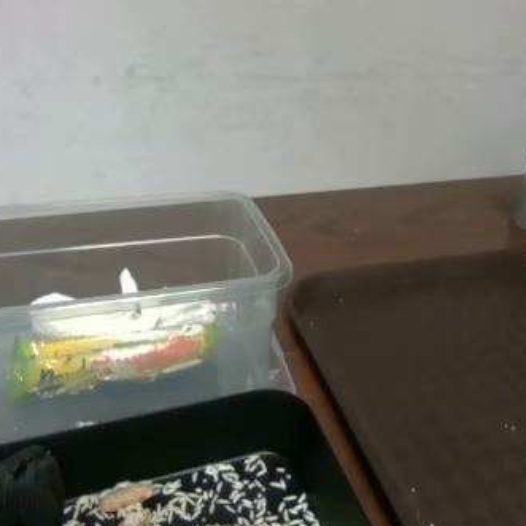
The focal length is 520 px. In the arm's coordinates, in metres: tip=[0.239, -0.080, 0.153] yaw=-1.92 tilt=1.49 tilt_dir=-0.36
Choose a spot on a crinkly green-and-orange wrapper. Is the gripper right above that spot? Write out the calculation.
Crinkly green-and-orange wrapper: at (65, 364)
Where the gripper would land: below the picture
Offset right in the picture ≈ -0.109 m
Offset up in the picture ≈ 0.137 m
Picture right, in the arm's axes = (cos(yaw), sin(yaw)) = (cos(-1.92), sin(-1.92)) = (-0.342, -0.940)
Picture up, in the arm's axes = (-sin(yaw), cos(yaw)) = (0.940, -0.342)
Move = offset right × picture right + offset up × picture up = -0.109 × (-0.342, -0.940) + 0.137 × (0.940, -0.342) = (0.166, 0.056) m
Target = tip + move = (0.239, -0.080) + (0.166, 0.056) = (0.405, -0.024) m
Distance to move = √(0.166² + 0.056²) = 0.175 m
Lined up (within 0.02 m)? 0.175 ≥ 0.02, so no
